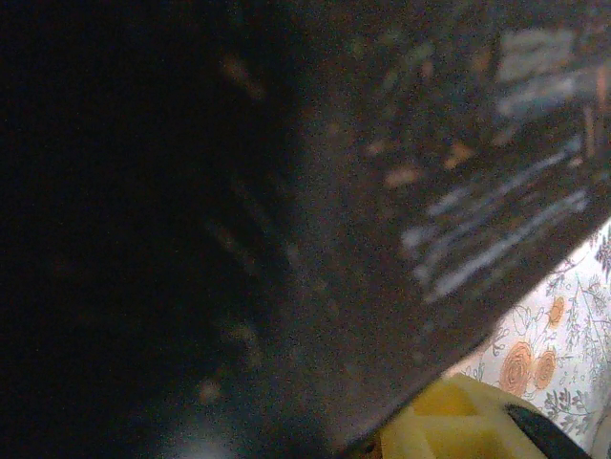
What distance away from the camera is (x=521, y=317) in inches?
8.51

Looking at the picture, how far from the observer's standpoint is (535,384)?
0.238 m

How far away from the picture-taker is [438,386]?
7.0 centimetres

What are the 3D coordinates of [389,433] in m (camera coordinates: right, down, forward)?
(0.013, 0.032, 0.058)

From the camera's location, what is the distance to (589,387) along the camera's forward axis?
0.296 m

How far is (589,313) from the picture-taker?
27.9 cm

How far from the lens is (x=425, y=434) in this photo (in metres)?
0.058

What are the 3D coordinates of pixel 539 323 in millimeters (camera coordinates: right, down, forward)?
(145, 59, 231)

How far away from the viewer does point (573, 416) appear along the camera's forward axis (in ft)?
0.927

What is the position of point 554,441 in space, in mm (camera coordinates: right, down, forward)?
(36, 31, 54)

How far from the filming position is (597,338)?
29.4 centimetres

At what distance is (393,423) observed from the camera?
60 millimetres
